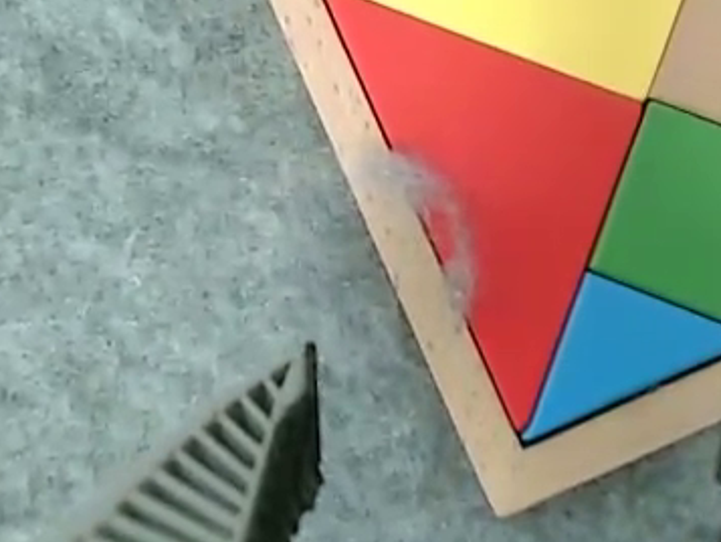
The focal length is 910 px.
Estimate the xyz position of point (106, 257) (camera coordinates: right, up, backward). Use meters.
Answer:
(-0.052, 0.003, -0.191)

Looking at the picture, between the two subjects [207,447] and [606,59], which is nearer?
[207,447]

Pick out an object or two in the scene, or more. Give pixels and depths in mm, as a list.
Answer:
- green square [705, 213]: 172 mm
- light blue triangle [625, 344]: 171 mm
- square wooden tray [386, 193]: 178 mm
- red triangle [511, 193]: 175 mm

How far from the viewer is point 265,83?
19.2 centimetres

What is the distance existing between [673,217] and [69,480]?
0.13 metres

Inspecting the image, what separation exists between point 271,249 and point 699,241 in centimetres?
8.5

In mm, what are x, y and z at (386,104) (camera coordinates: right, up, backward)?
(5, 33, -179)

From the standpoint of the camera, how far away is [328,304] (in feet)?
0.61

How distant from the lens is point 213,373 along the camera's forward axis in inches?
7.35

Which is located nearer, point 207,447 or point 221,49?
point 207,447

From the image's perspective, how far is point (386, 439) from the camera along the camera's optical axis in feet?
0.60

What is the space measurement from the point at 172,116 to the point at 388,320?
0.06 meters

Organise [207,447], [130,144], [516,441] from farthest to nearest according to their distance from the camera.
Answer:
[130,144] → [516,441] → [207,447]

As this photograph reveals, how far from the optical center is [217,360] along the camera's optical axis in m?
0.19

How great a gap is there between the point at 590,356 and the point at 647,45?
2.47 inches

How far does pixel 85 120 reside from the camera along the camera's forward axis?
0.19 meters

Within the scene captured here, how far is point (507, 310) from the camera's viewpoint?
0.569ft

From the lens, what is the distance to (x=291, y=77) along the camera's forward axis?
0.628 ft
